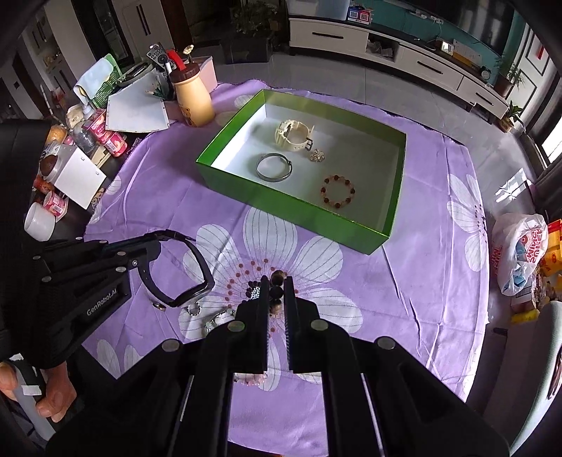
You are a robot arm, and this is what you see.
Depth estimate for the green cardboard box near (291,207), please.
a) 536 mm
b) 2079 mm
c) 1056 mm
d) 272 mm
d) 272 mm
What's the depth to the spot at (185,184)?
a) 610 mm
b) 1056 mm
c) 1827 mm
d) 353 mm
d) 353 mm
How far is the spot at (146,237) from me, looking through this camera?
a) 230 mm
b) 163 mm
c) 325 mm
d) 116 mm
b) 163 mm
Say the depth of the spot at (342,71).
a) 1923 mm
b) 1229 mm
b) 1229 mm
Depth to the spot at (332,158), please.
a) 87 mm
b) 357 mm
c) 176 mm
b) 357 mm
Please report the distance between the lens and the spot at (159,281).
a) 288 mm
b) 442 mm
c) 678 mm
d) 188 mm
a) 288 mm
